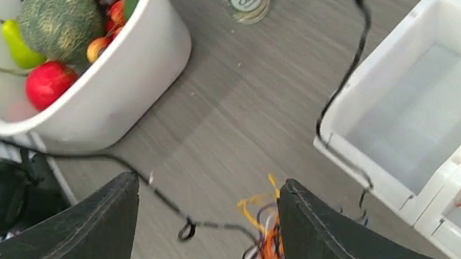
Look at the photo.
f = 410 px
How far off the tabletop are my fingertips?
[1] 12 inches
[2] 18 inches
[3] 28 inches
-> 1
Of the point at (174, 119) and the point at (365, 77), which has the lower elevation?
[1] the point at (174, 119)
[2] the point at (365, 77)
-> 1
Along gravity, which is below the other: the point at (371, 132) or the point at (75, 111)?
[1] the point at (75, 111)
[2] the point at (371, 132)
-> 2
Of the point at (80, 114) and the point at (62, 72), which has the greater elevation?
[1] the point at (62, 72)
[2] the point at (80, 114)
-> 2
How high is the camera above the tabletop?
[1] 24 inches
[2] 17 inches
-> 2
